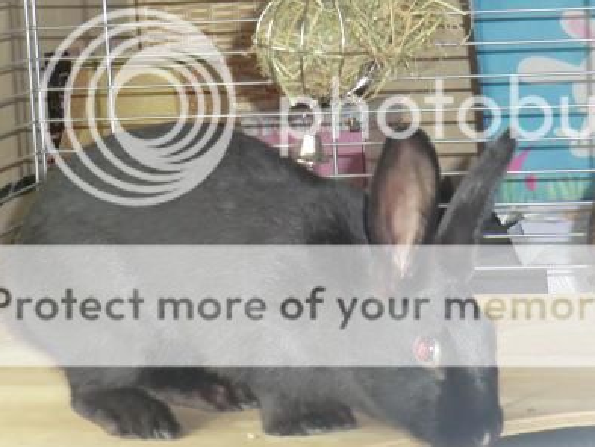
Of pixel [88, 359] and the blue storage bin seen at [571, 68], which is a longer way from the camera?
blue storage bin seen at [571, 68]

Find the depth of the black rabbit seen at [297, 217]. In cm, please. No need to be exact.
159

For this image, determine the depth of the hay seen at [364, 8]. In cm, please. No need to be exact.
175

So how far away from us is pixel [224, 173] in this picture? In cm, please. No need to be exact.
163

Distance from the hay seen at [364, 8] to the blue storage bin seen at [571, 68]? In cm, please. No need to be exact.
53

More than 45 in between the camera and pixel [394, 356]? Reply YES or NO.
YES

